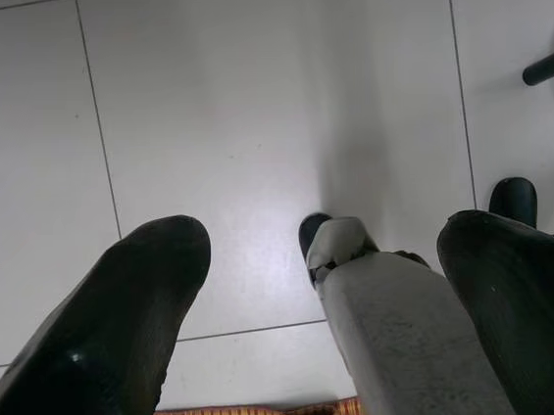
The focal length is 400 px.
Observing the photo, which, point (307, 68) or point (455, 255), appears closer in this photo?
point (455, 255)

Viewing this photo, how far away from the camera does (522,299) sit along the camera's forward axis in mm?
69

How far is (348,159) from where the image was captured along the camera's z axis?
0.619m

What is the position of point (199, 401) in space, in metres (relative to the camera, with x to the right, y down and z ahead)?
(-0.129, 0.323, 0.657)

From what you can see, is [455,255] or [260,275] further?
[260,275]

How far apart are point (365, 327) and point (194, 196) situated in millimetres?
511

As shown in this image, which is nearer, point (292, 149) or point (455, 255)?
point (455, 255)

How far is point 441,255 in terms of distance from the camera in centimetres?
10.1

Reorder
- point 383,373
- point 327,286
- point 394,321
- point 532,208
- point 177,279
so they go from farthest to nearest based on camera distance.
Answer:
1. point 532,208
2. point 327,286
3. point 394,321
4. point 383,373
5. point 177,279

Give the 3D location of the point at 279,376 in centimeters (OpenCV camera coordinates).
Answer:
(0.5, 27.7, 64.6)

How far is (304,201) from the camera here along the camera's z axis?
0.628m

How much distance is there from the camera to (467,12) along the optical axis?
603 millimetres

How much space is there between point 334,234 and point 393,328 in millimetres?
155

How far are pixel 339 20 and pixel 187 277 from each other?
0.612 metres

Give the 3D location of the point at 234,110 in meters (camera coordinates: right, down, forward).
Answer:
(-0.065, -0.151, 0.622)

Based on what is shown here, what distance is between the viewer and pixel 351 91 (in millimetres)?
614

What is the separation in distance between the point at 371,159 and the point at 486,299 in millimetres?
556

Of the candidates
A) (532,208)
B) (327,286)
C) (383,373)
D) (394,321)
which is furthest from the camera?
(532,208)

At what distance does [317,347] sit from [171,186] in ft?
1.152

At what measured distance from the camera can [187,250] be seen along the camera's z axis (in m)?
0.090

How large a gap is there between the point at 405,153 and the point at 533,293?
580 mm

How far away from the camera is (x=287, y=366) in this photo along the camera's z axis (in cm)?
64.6

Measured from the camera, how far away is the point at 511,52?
1.979 ft
